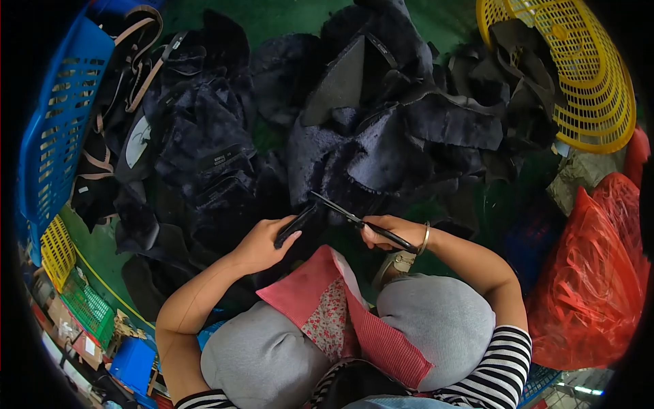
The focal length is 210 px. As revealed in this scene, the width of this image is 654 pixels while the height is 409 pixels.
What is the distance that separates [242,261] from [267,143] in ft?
0.873

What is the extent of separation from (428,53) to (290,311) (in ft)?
1.719

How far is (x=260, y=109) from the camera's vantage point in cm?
36.6

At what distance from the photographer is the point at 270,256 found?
290 mm

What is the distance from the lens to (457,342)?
0.149 meters

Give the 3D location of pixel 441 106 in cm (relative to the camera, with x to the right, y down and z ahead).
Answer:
(19.0, -18.4, 31.3)

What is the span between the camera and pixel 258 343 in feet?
0.631

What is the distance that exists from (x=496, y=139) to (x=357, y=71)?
372mm

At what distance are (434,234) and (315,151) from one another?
0.227 metres

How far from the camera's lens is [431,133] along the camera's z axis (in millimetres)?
323

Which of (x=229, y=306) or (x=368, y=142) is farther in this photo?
(x=229, y=306)

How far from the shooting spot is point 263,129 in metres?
0.419

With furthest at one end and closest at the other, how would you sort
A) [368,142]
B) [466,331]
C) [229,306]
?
[229,306] > [368,142] > [466,331]

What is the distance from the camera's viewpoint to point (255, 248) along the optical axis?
282mm

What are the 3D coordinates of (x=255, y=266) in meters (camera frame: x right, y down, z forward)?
(-0.117, 0.083, 0.279)

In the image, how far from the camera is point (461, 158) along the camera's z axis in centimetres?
37.6

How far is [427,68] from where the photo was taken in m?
0.308

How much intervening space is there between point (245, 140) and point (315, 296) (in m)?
0.314

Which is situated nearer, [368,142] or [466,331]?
[466,331]

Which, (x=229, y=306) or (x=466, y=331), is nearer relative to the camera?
(x=466, y=331)

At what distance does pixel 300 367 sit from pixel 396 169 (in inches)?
14.20

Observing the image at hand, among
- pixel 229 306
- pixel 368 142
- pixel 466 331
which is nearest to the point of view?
pixel 466 331

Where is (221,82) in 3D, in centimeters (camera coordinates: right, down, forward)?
(-19.9, -22.0, 27.5)
